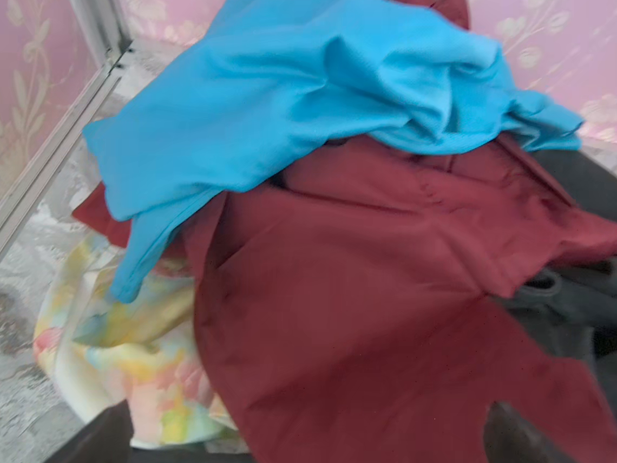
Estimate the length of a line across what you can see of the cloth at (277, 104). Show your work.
Actual size ≈ 26.4 cm
Edges: (99, 166), (479, 35)
Apparent size = sqrt((479 - 99)^2 + (166 - 35)^2) = 402 px
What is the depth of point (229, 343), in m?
0.197
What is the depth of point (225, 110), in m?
0.217
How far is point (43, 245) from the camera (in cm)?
29.6
